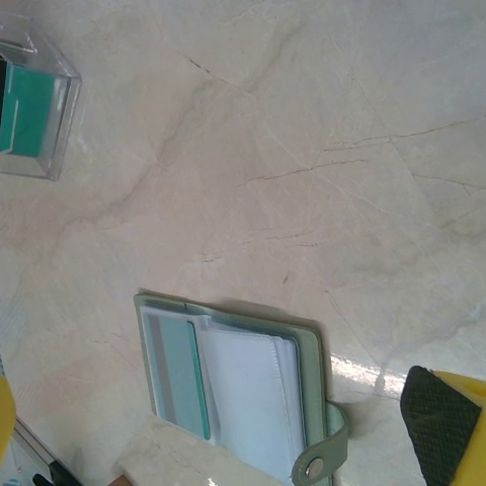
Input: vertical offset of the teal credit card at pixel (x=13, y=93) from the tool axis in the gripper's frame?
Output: up by 41 mm
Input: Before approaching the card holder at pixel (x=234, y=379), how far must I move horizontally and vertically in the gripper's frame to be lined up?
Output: right by 16 mm / down by 103 mm
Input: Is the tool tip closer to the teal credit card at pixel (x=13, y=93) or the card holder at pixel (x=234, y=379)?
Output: card holder
